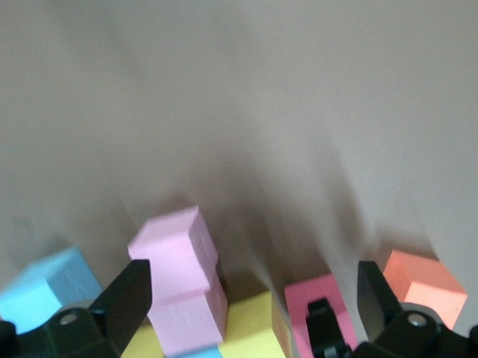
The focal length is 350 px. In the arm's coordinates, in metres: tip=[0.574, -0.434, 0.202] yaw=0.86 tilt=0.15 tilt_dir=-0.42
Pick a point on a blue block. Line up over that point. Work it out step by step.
Blue block: at (61, 279)
Going straight down, the gripper lands at: (257, 161)
Error right in the picture ≈ -0.200 m
Error up in the picture ≈ -0.105 m
Picture right, in the arm's axes = (cos(yaw), sin(yaw)) = (cos(0.86), sin(0.86)) = (0.652, 0.758)
Picture up, in the arm's axes = (-sin(yaw), cos(yaw)) = (-0.758, 0.652)
Move = error right × picture right + error up × picture up = -0.200 × (0.652, 0.758) + (-0.105) × (-0.758, 0.652) = (-0.051, -0.220) m
Target = tip + move = (0.574, -0.434) + (-0.051, -0.220) = (0.523, -0.654) m
Distance to move = √((-0.051)² + (-0.220)²) = 0.226 m
Already lined up (within 0.02 m)? 0.226 ≥ 0.02, so no
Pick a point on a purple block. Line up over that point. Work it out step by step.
Purple block: at (189, 321)
Going straight down, the gripper lands at: (257, 161)
Error right in the picture ≈ -0.072 m
Error up in the picture ≈ -0.145 m
Picture right, in the arm's axes = (cos(yaw), sin(yaw)) = (cos(0.86), sin(0.86)) = (0.652, 0.758)
Picture up, in the arm's axes = (-sin(yaw), cos(yaw)) = (-0.758, 0.652)
Move = error right × picture right + error up × picture up = -0.072 × (0.652, 0.758) + (-0.145) × (-0.758, 0.652) = (0.063, -0.149) m
Target = tip + move = (0.574, -0.434) + (0.063, -0.149) = (0.637, -0.583) m
Distance to move = √(0.063² + (-0.149)²) = 0.162 m
Already lined up (within 0.02 m)? 0.162 ≥ 0.02, so no
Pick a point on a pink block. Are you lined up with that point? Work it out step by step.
Pink block: at (176, 241)
Going straight down, the gripper lands at: (257, 161)
Error right in the picture ≈ -0.077 m
Error up in the picture ≈ -0.059 m
Picture right, in the arm's axes = (cos(yaw), sin(yaw)) = (cos(0.86), sin(0.86)) = (0.652, 0.758)
Picture up, in the arm's axes = (-sin(yaw), cos(yaw)) = (-0.758, 0.652)
Move = error right × picture right + error up × picture up = -0.077 × (0.652, 0.758) + (-0.059) × (-0.758, 0.652) = (-0.005, -0.097) m
Target = tip + move = (0.574, -0.434) + (-0.005, -0.097) = (0.569, -0.531) m
Distance to move = √((-0.005)² + (-0.097)²) = 0.097 m
Lined up (within 0.02 m)? 0.097 ≥ 0.02, so no
